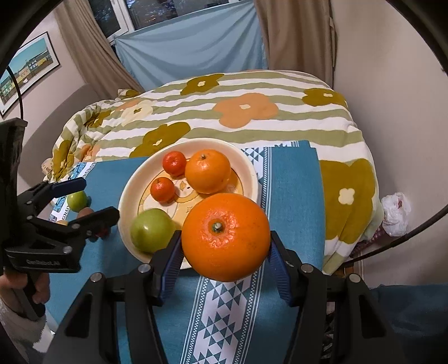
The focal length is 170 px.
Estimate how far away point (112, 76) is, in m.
1.15
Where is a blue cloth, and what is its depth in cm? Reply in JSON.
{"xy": [178, 53], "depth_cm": 106.3}
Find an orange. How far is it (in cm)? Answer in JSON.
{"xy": [226, 233], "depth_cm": 8.8}
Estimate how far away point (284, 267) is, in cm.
7.4
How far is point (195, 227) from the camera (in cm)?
9.3
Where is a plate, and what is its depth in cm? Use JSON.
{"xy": [136, 198], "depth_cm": 24.7}
